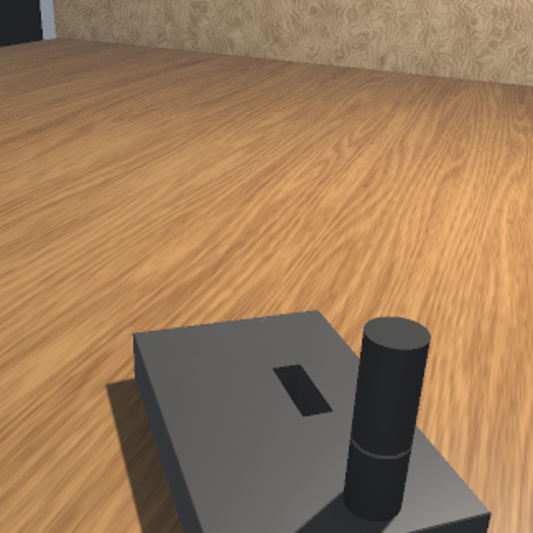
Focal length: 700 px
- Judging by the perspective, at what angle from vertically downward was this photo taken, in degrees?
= 66
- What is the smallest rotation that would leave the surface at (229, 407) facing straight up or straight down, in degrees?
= 0
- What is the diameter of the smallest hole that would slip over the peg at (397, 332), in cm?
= 2
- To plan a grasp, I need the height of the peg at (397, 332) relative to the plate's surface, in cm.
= 6
